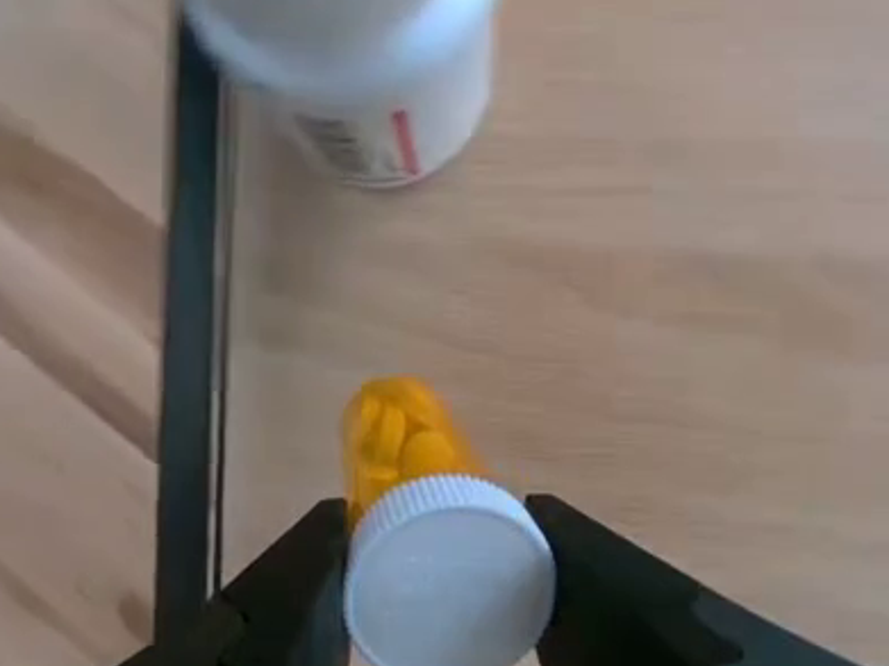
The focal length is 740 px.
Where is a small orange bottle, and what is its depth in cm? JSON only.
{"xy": [449, 573], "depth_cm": 8.6}
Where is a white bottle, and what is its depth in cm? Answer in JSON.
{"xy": [364, 62], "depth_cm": 10.3}
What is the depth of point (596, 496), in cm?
17.4
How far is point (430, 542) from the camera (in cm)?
8.5
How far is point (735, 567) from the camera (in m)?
0.17
